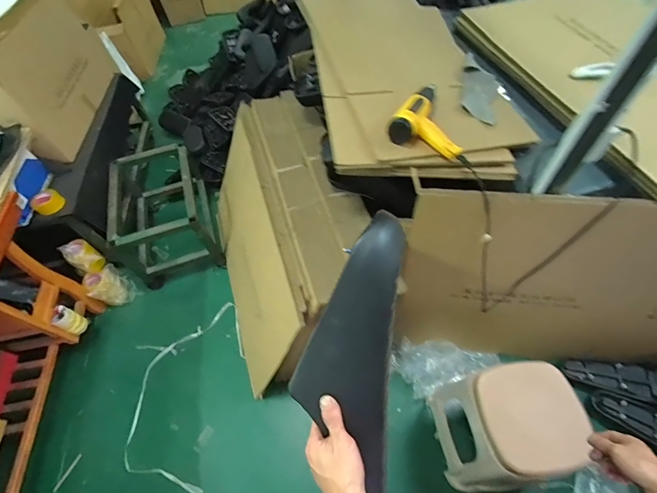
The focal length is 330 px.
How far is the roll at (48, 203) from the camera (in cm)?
145.5
